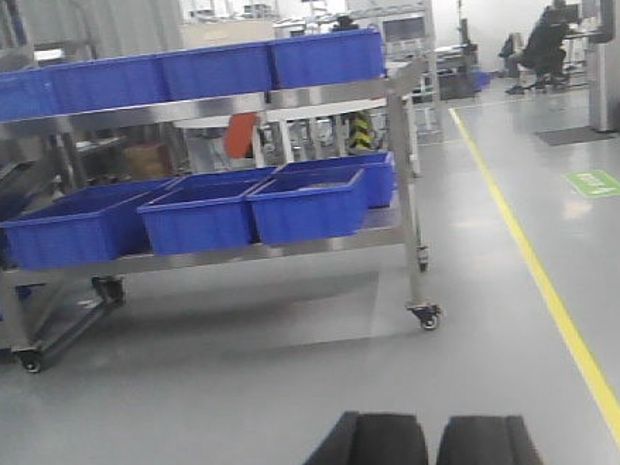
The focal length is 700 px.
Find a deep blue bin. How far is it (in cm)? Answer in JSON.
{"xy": [235, 68], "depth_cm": 213.5}
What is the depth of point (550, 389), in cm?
204.3
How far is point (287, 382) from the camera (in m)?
2.272
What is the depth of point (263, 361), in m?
2.439
